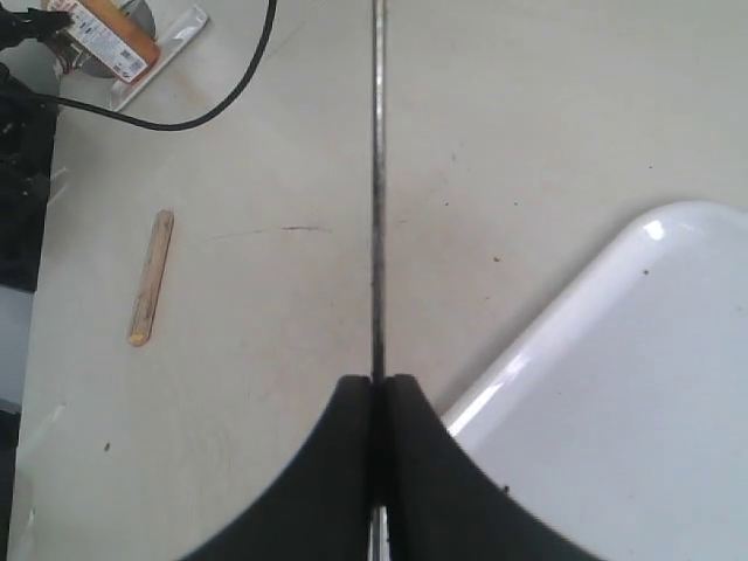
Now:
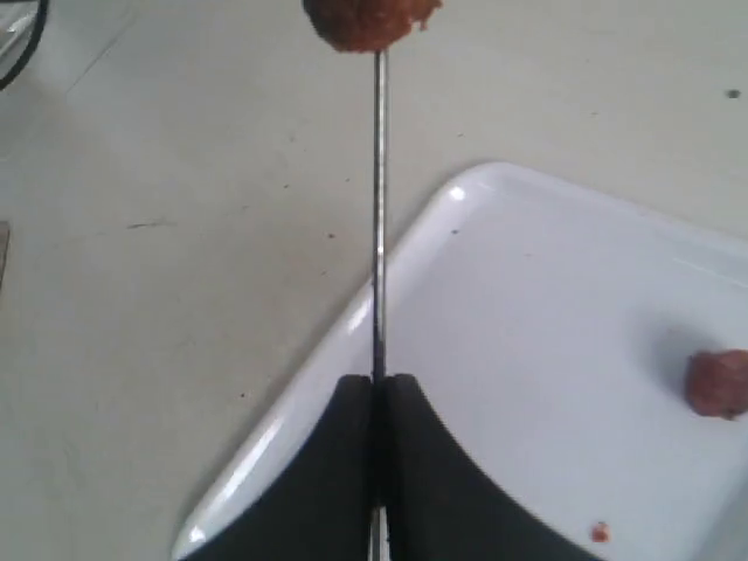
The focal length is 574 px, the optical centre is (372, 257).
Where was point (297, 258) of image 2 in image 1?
[458, 279]
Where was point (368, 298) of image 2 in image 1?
[542, 331]
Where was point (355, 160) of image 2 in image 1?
[526, 184]
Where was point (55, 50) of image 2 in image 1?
[216, 55]
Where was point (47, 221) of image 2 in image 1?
[204, 215]
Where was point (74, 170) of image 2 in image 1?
[231, 169]
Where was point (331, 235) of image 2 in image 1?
[496, 259]
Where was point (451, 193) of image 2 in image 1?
[644, 229]
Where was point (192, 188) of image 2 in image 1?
[347, 197]
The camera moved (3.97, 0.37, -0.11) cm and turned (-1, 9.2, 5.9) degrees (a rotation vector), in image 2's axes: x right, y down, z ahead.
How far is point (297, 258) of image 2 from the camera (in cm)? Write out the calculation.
Match in image 1: (458, 279)
Lens distortion: small
Corrected for the turn = (458, 279) rotated by (1, -9.2, -5.9) degrees = (367, 265)
Parallax in x = 367 − 297 = 70 px
Pixels from centre = 367 − 372 = -5 px
Depth = (focal length × move right − pixels from centre × move ahead) / parallax = (574 × 3.97 − (-5) × (-0.11)) / 70 = (2278.78 − 0.55) / 70 = 2278.23 / 70 = 32.5 cm
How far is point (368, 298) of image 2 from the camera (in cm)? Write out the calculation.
Match in image 1: (542, 331)
Lens distortion: small
Corrected for the turn = (542, 331) rotated by (1, -9.2, -5.9) degrees = (451, 306)
Parallax in x = 451 − 368 = 83 px
Pixels from centre = 451 − 372 = 79 px
Depth = (focal length × move right − pixels from centre × move ahead) / parallax = (574 × 3.97 − 79 × (-0.11)) / 83 = (2278.78 − (-8.69)) / 83 = 2287.47 / 83 = 27.6 cm
